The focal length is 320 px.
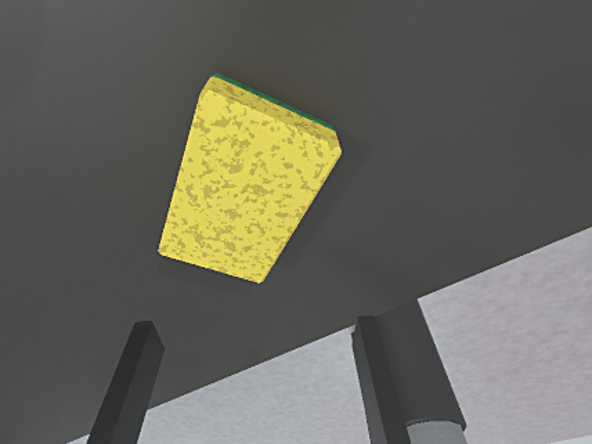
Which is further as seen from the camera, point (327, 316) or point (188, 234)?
point (327, 316)

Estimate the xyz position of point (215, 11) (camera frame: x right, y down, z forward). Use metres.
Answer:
(-0.035, -0.088, 0.139)

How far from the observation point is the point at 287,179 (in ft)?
0.517

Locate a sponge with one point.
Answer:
[245, 180]

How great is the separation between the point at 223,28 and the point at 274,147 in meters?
0.055

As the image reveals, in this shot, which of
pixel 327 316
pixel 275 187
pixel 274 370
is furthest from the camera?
pixel 274 370

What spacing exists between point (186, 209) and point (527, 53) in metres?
0.177

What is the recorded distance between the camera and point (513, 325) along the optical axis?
1840 mm

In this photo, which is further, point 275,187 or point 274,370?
point 274,370

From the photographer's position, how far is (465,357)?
205.0 cm

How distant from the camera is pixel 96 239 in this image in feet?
0.702

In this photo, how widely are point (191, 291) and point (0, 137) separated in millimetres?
149

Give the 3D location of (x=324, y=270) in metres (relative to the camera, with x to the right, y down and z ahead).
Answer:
(0.020, 0.037, 0.239)

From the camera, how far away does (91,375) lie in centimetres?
33.1

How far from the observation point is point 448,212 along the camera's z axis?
0.687 ft

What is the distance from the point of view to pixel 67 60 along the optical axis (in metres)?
0.147

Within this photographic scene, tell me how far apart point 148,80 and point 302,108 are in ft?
0.245

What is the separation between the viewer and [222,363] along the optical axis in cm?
32.1
